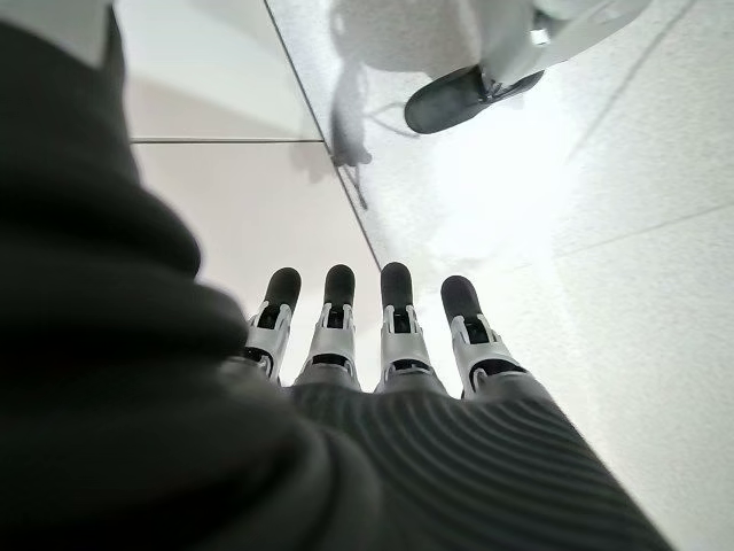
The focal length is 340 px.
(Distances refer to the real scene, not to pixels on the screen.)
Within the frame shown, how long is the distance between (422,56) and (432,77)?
0.031 metres

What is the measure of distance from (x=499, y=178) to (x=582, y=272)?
0.636 ft

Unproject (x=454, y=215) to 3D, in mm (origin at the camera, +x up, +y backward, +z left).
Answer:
(100, -535, -186)

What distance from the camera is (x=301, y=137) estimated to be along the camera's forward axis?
39.2 cm

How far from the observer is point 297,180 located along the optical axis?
14.01 inches

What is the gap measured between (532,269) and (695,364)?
29.2cm

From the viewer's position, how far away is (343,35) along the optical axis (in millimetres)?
490

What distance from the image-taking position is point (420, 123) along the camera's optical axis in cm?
48.0

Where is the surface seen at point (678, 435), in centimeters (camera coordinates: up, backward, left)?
(-26.2, -55.0, -57.1)

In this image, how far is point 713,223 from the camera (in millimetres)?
453

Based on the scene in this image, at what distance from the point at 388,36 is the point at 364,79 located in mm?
63

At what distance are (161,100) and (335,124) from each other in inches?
13.74

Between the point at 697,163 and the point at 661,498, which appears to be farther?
the point at 661,498

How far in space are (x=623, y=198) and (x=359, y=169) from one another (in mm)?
379

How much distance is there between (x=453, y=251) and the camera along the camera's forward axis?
0.552 meters

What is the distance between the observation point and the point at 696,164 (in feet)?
1.436

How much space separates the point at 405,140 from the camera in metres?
0.515

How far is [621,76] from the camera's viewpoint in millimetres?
430

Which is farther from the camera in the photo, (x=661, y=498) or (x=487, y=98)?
(x=661, y=498)

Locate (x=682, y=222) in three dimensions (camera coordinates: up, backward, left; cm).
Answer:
(7.9, -46.4, -48.4)
